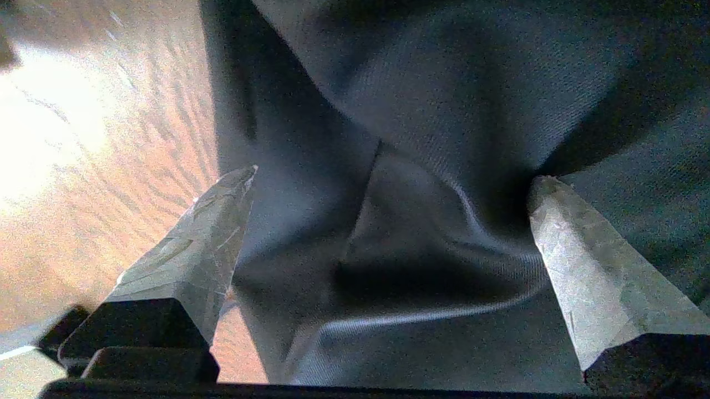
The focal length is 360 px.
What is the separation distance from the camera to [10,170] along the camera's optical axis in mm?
289

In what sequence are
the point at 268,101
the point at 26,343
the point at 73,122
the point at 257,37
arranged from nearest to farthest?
the point at 268,101 < the point at 257,37 < the point at 73,122 < the point at 26,343

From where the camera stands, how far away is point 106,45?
21.8cm

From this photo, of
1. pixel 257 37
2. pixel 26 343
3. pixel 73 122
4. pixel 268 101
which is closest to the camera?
pixel 268 101

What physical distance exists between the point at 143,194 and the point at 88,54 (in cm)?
10.5

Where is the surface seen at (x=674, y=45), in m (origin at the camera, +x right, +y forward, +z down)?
(0.140, 0.158, -0.070)

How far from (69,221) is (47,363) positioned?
15.6 centimetres

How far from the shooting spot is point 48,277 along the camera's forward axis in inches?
14.42

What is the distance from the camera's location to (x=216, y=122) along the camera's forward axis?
219 mm

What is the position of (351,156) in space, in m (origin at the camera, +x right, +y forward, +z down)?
(-0.002, 0.155, -0.021)

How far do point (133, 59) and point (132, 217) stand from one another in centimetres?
13.7

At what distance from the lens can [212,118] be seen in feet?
0.771

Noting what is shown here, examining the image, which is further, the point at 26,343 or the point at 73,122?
the point at 26,343

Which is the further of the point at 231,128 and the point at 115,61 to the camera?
the point at 115,61

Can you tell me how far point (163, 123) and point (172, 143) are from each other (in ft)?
0.049

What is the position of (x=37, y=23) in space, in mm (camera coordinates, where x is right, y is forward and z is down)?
(-193, 216, -109)

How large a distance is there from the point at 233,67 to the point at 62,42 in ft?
0.386

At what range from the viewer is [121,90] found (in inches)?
9.23

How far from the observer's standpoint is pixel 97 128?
0.831 feet

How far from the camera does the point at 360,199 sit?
6.46 inches

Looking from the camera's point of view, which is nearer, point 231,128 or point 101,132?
point 231,128

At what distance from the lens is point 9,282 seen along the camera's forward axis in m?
0.385

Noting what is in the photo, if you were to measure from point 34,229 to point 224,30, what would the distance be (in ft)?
0.926
